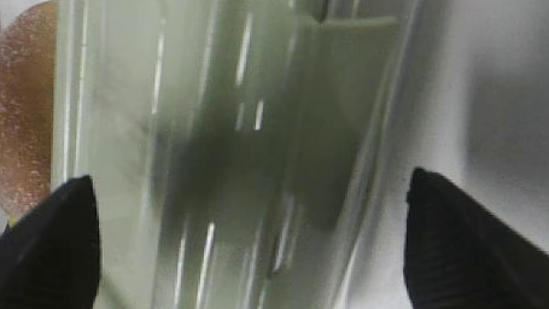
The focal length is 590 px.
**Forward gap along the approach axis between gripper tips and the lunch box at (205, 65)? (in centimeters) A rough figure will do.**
1

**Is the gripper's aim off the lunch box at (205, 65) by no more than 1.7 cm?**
No.

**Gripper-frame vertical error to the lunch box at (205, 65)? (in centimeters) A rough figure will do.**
3 up

